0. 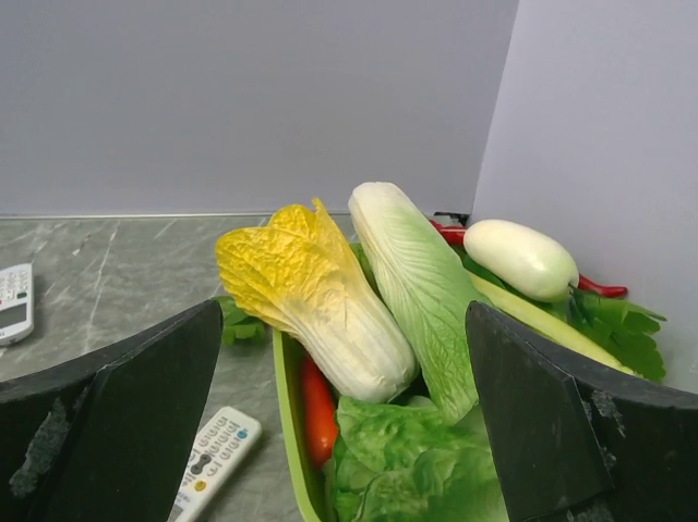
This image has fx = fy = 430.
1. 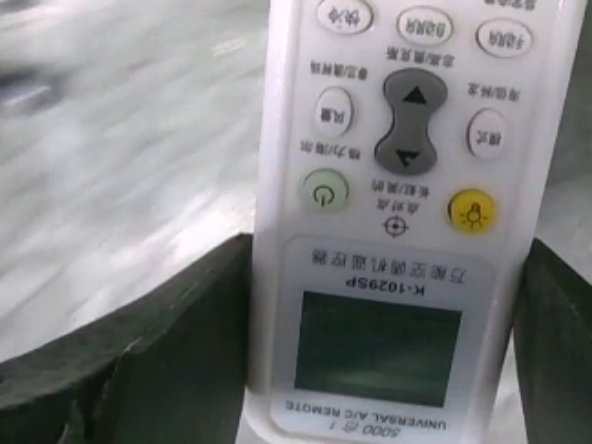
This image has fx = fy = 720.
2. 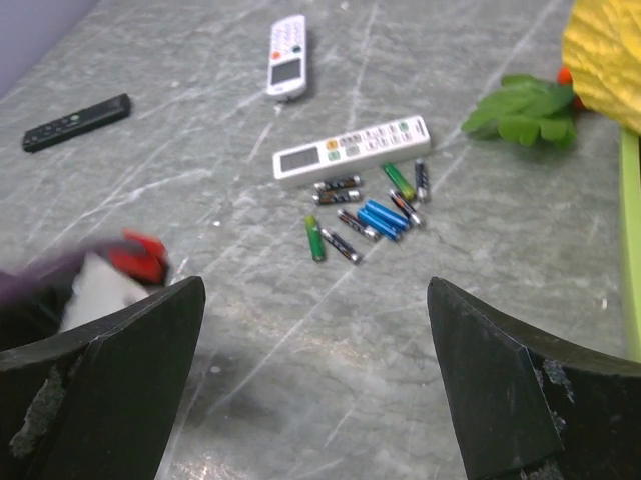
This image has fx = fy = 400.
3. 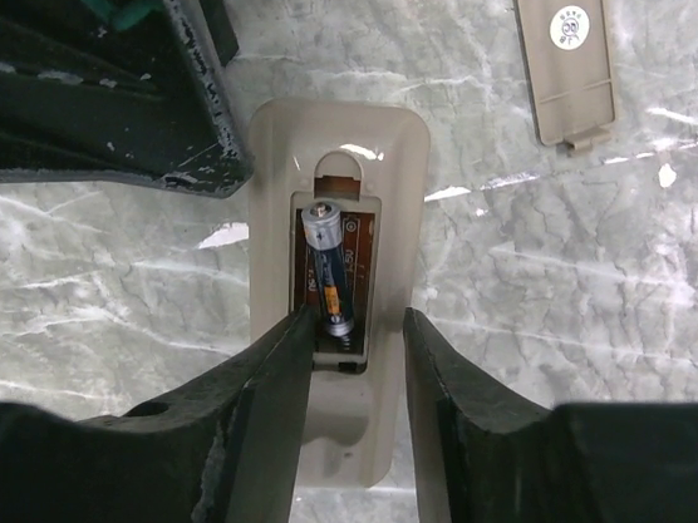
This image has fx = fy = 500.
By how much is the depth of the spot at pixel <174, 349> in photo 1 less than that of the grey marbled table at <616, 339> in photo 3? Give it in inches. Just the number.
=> 2.9
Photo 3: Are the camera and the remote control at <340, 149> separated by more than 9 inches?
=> Nope.
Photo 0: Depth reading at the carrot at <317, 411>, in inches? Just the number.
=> 15.1
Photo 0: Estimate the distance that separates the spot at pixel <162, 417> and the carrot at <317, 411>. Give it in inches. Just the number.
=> 11.6
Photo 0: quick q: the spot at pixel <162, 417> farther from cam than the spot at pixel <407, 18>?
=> Nope.
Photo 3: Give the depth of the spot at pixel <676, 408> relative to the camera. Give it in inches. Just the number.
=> 1.3
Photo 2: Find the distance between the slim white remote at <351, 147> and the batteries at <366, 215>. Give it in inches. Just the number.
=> 2.9
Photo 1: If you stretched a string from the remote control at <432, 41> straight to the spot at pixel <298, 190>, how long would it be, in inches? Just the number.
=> 1.3
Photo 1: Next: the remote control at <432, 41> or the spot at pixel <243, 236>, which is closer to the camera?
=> remote control at <432, 41>
